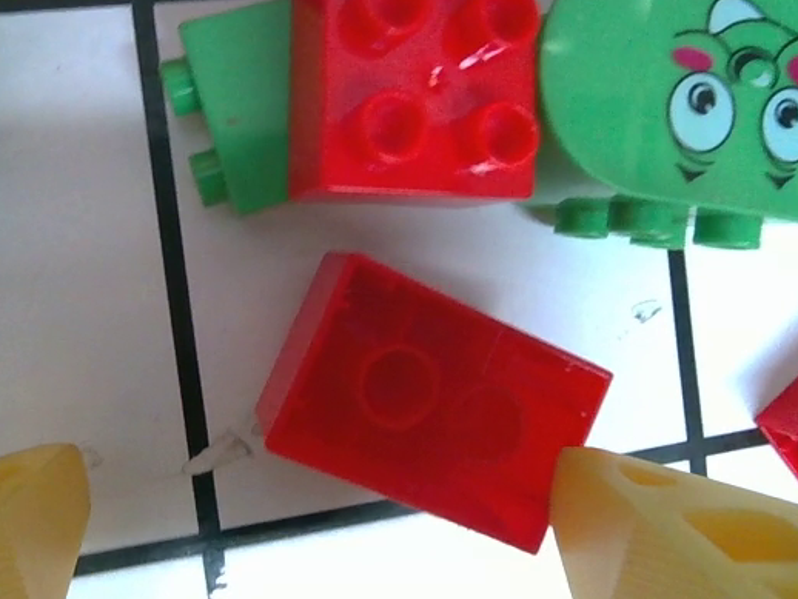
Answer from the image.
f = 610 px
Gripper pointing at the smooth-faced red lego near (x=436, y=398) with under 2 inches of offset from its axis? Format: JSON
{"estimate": true}
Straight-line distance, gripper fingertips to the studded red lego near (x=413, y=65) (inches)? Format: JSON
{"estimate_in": 2.4}
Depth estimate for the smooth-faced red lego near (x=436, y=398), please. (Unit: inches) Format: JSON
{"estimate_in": 3.7}
